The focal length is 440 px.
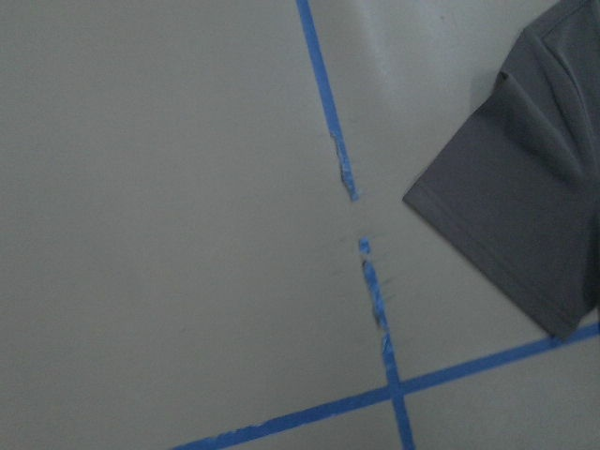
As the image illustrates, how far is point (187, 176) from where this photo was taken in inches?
13.14

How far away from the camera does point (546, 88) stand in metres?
0.389

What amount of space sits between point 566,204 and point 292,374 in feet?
0.890

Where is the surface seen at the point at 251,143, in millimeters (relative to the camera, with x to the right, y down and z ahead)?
(-38, -66, 344)

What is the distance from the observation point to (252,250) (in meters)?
0.331

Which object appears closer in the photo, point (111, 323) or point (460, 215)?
point (111, 323)

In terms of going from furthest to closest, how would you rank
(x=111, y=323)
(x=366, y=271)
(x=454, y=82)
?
(x=454, y=82)
(x=366, y=271)
(x=111, y=323)

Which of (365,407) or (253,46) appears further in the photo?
(253,46)

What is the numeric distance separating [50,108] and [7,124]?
0.104 feet

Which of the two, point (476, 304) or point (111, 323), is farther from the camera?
point (476, 304)

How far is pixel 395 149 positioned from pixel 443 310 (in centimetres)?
13.6

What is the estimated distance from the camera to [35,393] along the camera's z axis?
0.972ft

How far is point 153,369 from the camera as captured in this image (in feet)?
1.013

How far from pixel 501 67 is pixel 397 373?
0.918 feet

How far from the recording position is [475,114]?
1.232ft

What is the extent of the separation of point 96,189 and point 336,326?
206mm

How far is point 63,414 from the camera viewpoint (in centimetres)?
29.7

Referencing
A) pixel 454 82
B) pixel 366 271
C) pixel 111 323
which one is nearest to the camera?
pixel 111 323

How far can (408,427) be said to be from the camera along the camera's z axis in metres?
0.327

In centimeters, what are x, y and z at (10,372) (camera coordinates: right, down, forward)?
(-19.8, 9.9, 29.6)

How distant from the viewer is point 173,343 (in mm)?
314

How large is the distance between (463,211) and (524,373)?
13.7cm

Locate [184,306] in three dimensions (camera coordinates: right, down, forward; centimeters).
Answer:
(-8.5, 5.7, 31.9)
